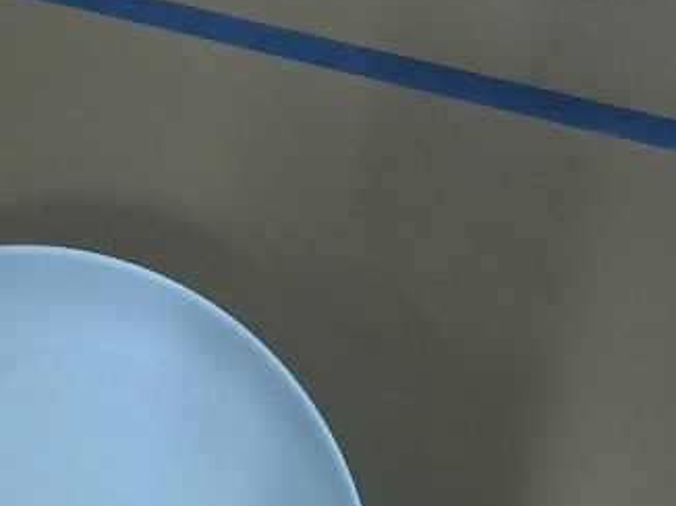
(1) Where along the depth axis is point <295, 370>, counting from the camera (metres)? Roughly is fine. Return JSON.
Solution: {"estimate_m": 0.33}
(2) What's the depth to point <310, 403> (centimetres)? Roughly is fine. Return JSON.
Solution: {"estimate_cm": 30}
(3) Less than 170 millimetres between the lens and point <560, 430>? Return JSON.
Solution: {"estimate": false}
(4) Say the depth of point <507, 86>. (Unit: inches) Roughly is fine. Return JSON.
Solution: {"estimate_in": 12}
